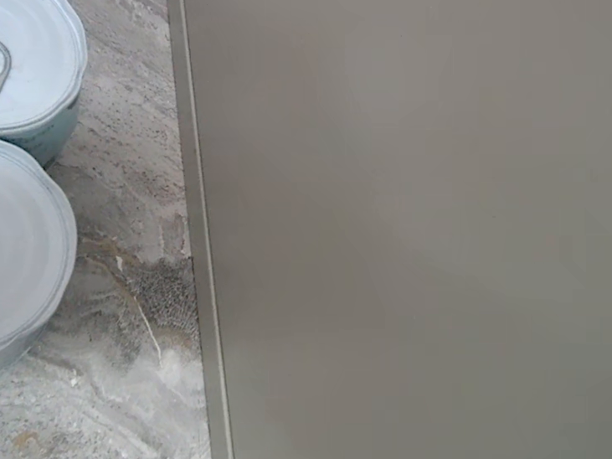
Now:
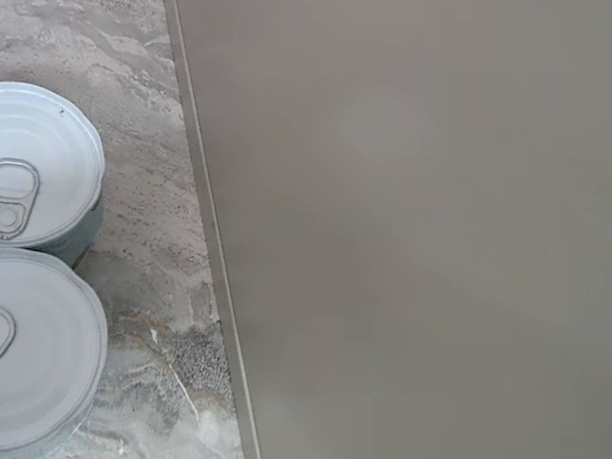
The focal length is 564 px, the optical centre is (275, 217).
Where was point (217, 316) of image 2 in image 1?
[189, 252]
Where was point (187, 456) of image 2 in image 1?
[146, 394]
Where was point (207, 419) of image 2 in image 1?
[169, 358]
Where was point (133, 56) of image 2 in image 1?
out of view
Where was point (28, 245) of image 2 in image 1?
out of view
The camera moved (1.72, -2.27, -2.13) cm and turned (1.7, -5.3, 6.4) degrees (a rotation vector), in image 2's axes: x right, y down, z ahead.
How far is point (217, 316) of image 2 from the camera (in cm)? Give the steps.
In image 1: (189, 252)
Lens distortion: small, but non-square pixels can throw off triangulation
Estimated depth ≈ 31.2 cm
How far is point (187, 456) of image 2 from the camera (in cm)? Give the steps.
In image 1: (146, 394)
Lens distortion: small, but non-square pixels can throw off triangulation
Estimated depth ≈ 27.9 cm
